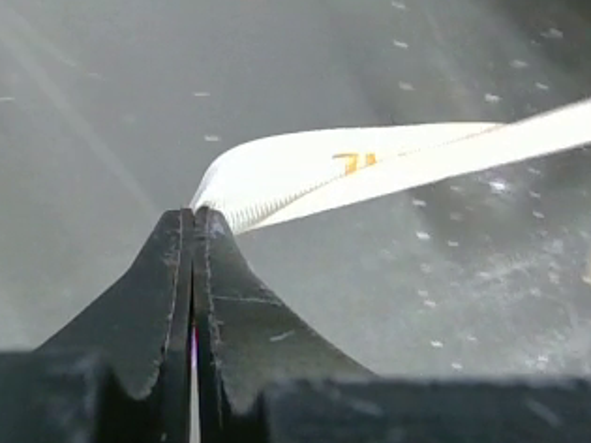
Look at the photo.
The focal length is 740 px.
Input: The surface at (36, 310) and the surface at (456, 0): distance in centimetres? Number only.
Output: 19.1
Input: If you stretched a string from the surface at (98, 53) straight to the surface at (164, 115), how long would it be in centimetres? Number only.
Output: 3.4
Input: From this vantage point, how far off is the surface at (456, 0) in centimetres? Number only.
Output: 27.0
